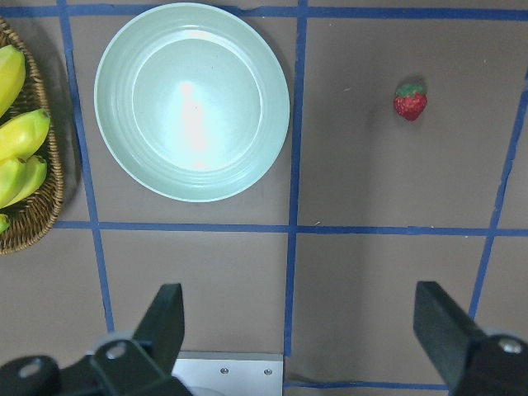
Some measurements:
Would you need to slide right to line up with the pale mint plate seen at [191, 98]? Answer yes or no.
No.
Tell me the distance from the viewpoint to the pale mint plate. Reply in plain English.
The pale mint plate sits 0.406 meters from the camera.
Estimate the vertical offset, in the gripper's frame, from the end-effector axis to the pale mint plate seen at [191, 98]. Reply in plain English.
For the arm to point straight at the pale mint plate seen at [191, 98], its up/down shift in the gripper's frame is 0.088 meters up.
